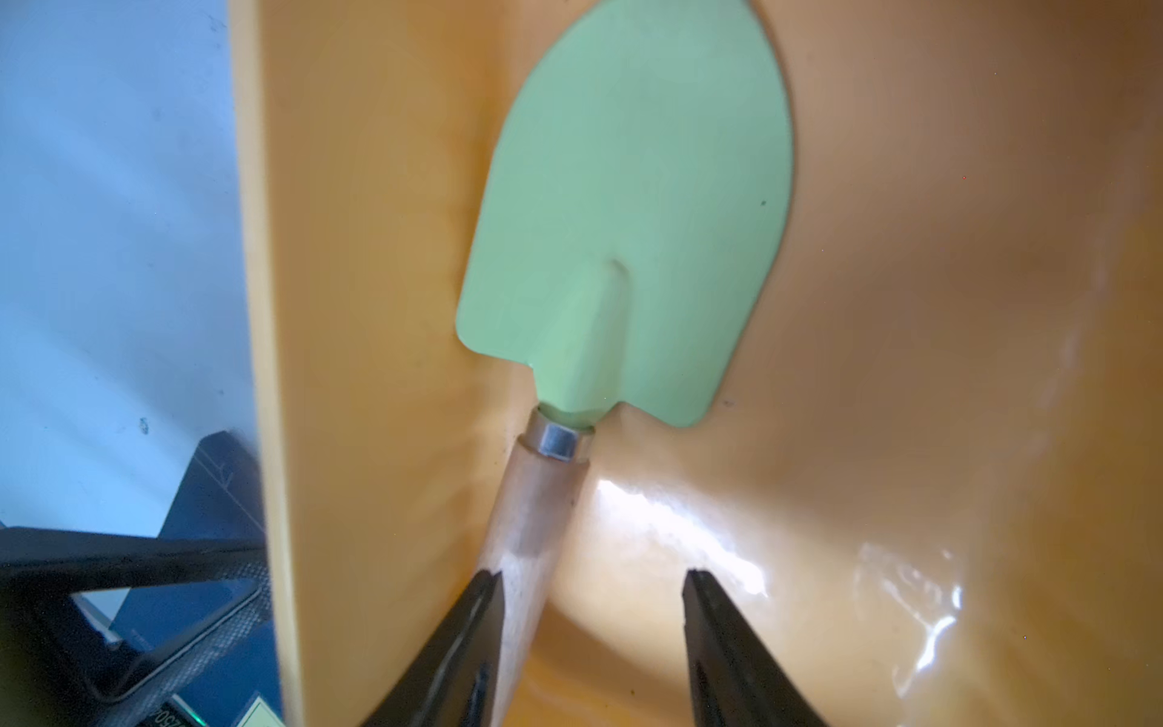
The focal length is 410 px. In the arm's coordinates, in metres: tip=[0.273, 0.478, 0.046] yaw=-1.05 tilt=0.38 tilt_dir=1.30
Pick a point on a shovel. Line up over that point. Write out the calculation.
Shovel: at (630, 221)
Going straight down, the gripper lands at: (611, 516)
Offset right in the image: about 0.005 m
Offset up in the image: about 0.080 m
Image right, in the arm's axes = (cos(yaw), sin(yaw)) = (cos(-1.05), sin(-1.05)) = (0.498, -0.867)
Image up, in the arm's axes = (-sin(yaw), cos(yaw)) = (0.867, 0.498)
Move = offset right * image right + offset up * image up = 0.005 * (0.498, -0.867) + 0.080 * (0.867, 0.498) = (0.072, 0.036) m
Goal = tip + move = (0.273, 0.478) + (0.072, 0.036) = (0.345, 0.514) m
Distance to move = sqrt(0.072^2 + 0.036^2) = 0.080 m
Lined up to begin with (within 0.02 m)? 0.080 >= 0.02, so no
